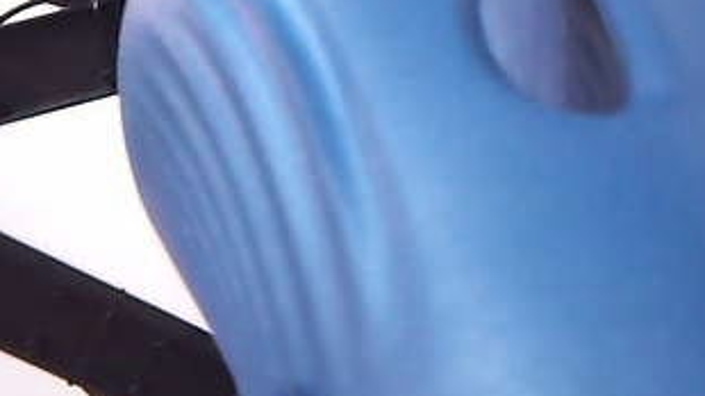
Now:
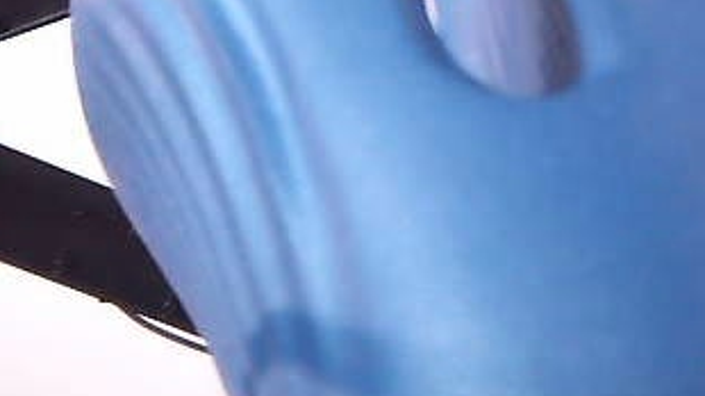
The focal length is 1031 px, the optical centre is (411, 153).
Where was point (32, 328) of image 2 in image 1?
out of view
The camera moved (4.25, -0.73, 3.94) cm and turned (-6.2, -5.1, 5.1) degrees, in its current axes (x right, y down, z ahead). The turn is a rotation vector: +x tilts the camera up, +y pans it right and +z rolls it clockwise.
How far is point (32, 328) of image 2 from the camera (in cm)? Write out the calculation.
Same point in image 1: out of view, so can't triangulate
Depth ≈ 110.2 cm
